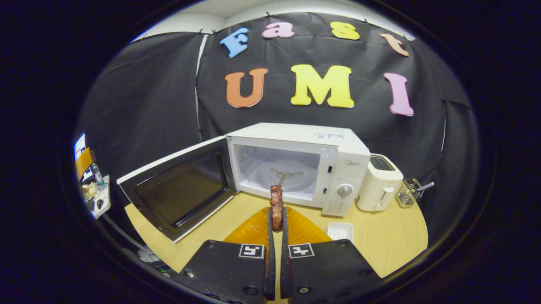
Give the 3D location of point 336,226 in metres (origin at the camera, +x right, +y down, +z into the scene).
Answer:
(0.169, 0.211, 0.280)

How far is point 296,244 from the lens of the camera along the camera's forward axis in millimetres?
71

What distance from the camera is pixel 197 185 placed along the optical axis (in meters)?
0.321

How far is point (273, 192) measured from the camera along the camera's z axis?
0.484ft

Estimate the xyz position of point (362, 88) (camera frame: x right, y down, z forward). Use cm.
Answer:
(49.8, -41.6, 53.2)

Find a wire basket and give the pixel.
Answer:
(408, 192)

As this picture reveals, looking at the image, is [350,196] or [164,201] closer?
[164,201]

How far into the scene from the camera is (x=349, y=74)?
53.1 cm

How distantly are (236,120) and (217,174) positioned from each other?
0.596m

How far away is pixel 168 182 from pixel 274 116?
685mm

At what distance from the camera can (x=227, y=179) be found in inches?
16.71

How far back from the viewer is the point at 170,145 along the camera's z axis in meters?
0.839

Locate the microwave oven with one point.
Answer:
[312, 164]

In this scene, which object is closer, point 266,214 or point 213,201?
point 266,214

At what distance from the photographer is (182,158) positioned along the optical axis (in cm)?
26.5

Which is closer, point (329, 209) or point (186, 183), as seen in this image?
point (186, 183)

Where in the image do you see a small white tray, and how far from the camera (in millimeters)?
(340, 231), 268 millimeters

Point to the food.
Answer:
[276, 202]

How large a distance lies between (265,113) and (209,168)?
56.2 cm

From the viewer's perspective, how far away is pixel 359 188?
0.919 feet

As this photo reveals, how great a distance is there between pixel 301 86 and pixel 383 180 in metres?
0.663

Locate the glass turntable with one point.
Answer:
(284, 176)

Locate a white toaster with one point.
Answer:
(378, 183)
